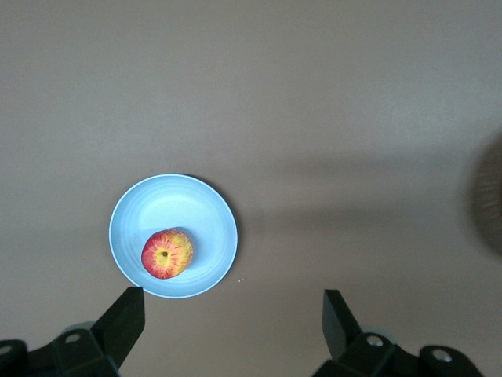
Of the blue plate at <180, 202> and the apple, the narrower object in reality is the apple.
Centring the apple horizontally in the photo means moving it to the right.
Going from the apple at <168, 250> to the blue plate at <180, 202> in camera left/right, up/down and forward/back terms: 0.006 meters to the right, 0.067 meters up and 0.050 meters forward.
